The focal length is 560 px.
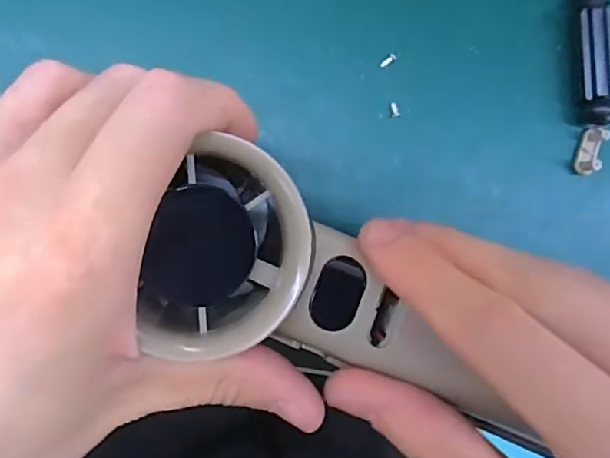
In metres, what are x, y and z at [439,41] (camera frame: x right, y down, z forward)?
(0.051, -0.071, 0.206)

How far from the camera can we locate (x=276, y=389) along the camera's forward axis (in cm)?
15.7

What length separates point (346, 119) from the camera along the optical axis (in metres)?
0.203

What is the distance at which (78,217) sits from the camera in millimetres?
117

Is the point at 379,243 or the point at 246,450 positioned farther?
the point at 246,450

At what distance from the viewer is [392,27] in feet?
0.666

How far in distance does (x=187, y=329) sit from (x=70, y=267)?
43 millimetres

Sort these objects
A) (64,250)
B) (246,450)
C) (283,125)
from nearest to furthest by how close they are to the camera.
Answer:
(64,250)
(283,125)
(246,450)

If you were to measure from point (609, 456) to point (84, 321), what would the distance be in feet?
0.359

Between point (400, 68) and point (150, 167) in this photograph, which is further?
point (400, 68)

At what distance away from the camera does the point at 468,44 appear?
20.7cm

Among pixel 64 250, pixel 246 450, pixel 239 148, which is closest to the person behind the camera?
pixel 64 250

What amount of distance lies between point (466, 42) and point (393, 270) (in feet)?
0.350

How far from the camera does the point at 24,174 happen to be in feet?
0.413

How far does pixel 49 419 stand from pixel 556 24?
0.700 ft

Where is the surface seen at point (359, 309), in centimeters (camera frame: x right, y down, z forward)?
(1.5, 2.2, 15.7)

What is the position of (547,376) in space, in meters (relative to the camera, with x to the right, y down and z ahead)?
(0.051, 0.031, 0.123)

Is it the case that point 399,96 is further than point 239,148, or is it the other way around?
point 399,96

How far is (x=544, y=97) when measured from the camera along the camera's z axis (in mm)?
213

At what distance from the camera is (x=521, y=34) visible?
20.8 centimetres

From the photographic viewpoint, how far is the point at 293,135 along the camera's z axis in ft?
0.654
